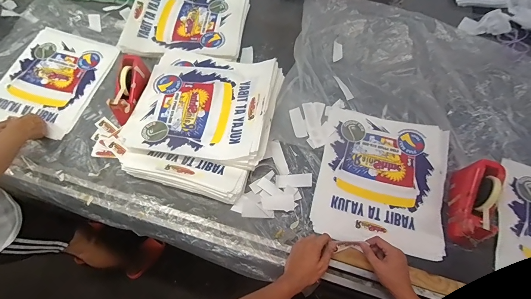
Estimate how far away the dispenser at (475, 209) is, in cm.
70.5
